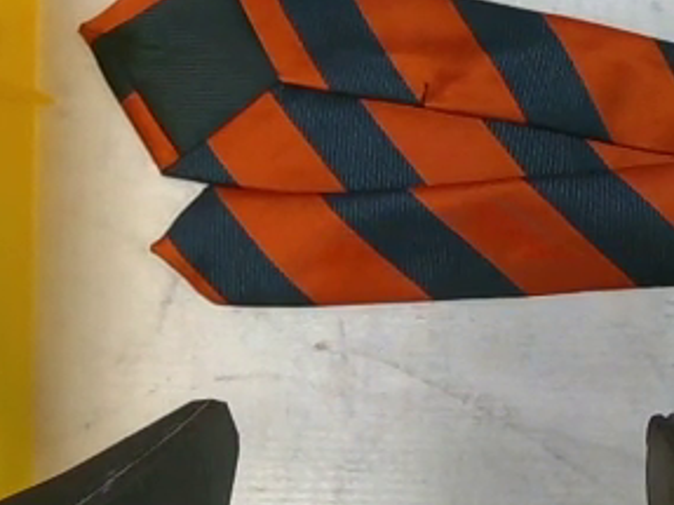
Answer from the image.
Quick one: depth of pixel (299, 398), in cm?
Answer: Its depth is about 27.4 cm.
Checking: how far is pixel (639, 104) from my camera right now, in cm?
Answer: Close to 25.1 cm.
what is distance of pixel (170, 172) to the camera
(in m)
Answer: 0.282 m or so.
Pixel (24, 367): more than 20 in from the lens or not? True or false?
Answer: False.
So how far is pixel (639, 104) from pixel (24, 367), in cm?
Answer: That's roughly 19.4 cm.
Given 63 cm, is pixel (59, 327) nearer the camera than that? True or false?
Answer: True.
